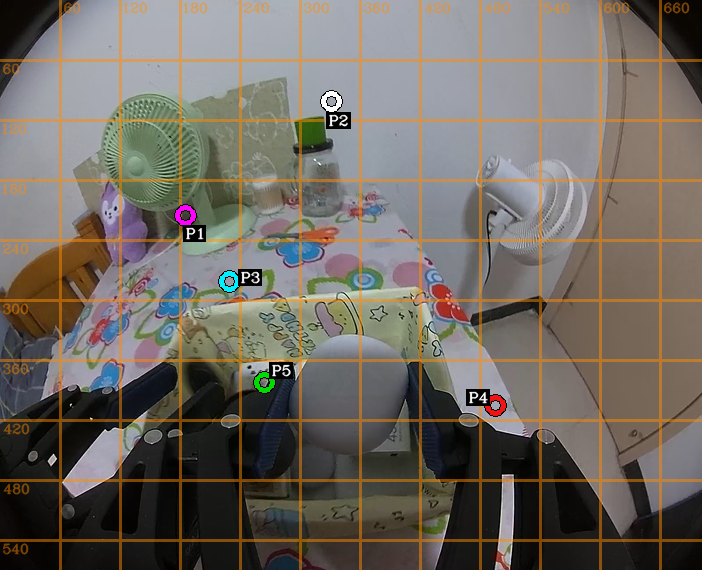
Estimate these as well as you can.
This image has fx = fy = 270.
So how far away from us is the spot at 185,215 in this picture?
549 mm
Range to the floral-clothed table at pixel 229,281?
382 mm
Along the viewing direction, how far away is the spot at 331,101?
453 mm
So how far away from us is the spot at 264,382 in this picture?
215 mm
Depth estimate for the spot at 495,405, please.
215 mm
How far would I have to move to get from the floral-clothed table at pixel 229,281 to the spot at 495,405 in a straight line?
384 mm
